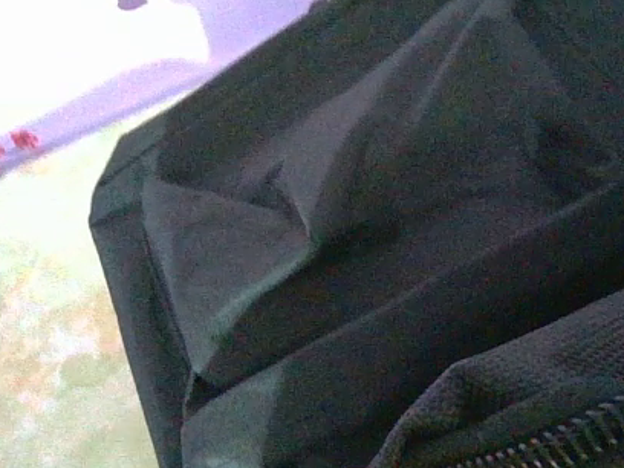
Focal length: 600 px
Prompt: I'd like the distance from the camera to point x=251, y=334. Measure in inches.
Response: 10.4 in

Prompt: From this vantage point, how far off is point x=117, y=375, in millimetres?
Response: 396 mm

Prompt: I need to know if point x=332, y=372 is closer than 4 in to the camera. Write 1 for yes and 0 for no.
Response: 0

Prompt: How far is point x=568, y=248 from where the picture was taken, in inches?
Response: 8.2 in

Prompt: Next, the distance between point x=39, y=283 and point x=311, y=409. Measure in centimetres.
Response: 31.7 cm

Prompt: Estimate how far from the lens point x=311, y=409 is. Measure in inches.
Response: 8.6 in

